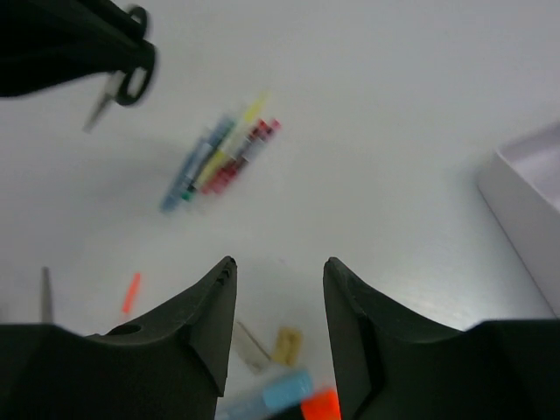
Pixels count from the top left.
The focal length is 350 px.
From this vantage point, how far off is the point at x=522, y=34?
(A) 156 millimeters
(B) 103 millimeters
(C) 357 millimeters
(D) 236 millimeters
C
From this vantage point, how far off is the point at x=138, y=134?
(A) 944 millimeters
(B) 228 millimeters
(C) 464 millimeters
C
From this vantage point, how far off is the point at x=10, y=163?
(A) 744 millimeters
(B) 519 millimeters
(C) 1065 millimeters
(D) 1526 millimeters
B
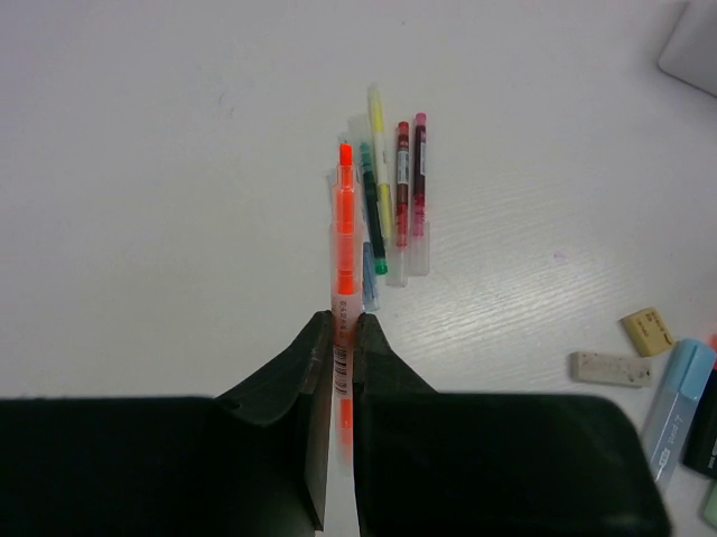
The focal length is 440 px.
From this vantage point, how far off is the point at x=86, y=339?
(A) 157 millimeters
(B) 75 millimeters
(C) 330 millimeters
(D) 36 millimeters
C
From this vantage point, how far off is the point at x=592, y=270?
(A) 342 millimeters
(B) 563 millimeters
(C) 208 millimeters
A
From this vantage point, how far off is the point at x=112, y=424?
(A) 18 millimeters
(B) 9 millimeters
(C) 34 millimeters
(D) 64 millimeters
C
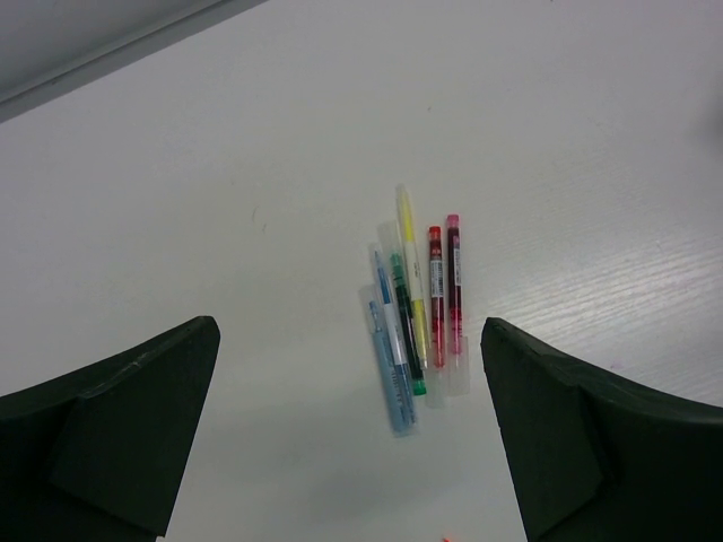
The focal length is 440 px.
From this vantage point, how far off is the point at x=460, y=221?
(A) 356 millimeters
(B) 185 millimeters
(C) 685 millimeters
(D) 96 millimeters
A
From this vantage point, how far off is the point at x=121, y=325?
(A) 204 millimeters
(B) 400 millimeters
B
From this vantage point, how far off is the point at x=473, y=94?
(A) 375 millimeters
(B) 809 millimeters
A
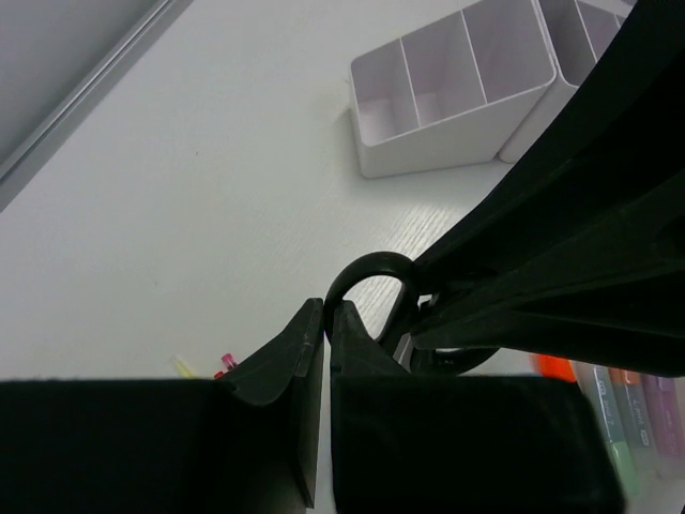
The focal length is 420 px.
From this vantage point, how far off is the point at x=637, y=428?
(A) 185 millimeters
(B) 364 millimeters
B
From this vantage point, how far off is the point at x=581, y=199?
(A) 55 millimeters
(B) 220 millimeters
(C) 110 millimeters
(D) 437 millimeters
C
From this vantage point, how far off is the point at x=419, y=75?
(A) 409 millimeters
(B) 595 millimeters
A
